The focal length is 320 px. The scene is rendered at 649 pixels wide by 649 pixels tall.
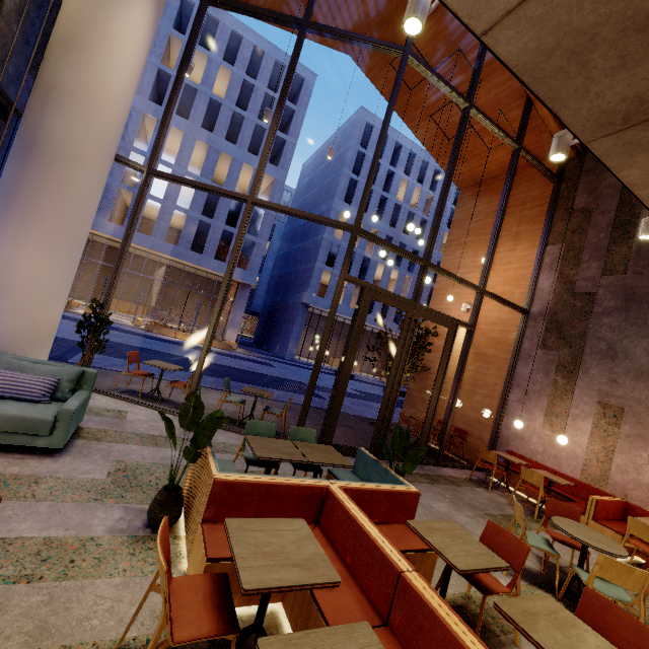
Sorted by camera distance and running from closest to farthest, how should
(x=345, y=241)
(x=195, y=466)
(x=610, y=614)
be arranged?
(x=610, y=614) → (x=195, y=466) → (x=345, y=241)

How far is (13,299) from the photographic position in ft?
15.5

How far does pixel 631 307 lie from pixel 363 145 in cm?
3693

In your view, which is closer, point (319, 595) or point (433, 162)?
point (319, 595)

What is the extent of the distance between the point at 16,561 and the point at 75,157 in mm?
5213

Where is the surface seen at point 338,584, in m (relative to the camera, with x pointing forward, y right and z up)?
(2.02, 0.09, -1.62)

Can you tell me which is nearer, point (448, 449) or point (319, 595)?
point (319, 595)

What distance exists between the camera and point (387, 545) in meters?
2.52

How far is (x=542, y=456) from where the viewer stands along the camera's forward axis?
314 inches

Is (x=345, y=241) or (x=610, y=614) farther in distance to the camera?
(x=345, y=241)

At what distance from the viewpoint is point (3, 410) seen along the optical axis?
3.64 m

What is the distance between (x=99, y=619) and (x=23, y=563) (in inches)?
31.2

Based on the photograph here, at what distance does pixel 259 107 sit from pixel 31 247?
99.1ft

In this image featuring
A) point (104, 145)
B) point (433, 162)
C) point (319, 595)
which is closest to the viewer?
point (319, 595)

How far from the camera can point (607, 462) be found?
22.6 ft

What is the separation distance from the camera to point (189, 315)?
34.9 meters

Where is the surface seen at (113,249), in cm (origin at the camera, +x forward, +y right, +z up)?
(3150, -2052, 724)

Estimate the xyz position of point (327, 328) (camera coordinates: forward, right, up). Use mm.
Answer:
(6496, 51, -71)

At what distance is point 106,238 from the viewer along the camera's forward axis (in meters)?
26.3

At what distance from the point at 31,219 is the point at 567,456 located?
11269 millimetres

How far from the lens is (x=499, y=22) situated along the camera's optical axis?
2.22 m

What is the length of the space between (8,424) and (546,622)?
17.3 feet

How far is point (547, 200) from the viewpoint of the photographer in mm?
9711
